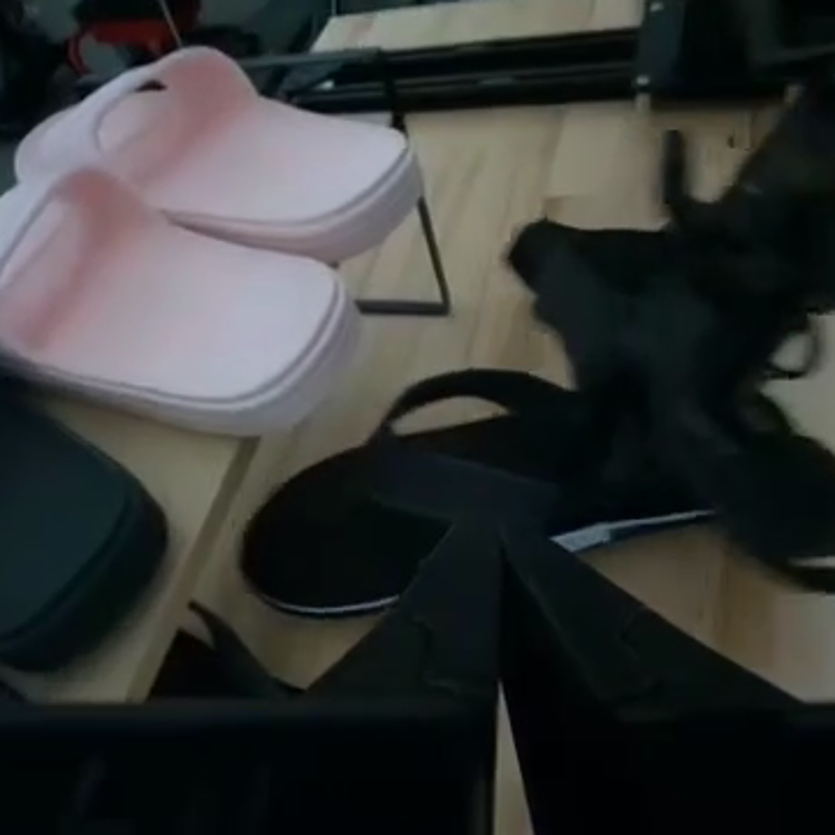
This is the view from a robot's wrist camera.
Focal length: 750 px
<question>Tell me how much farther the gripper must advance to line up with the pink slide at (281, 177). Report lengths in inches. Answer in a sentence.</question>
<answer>Looking down the gripper's axis, the fingertips are behind the pink slide at (281, 177) by 11.1 in.</answer>
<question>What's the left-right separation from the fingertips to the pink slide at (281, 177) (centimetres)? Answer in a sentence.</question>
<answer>Measured left/right from the fingertips, the pink slide at (281, 177) sits 7.9 cm to the left.</answer>
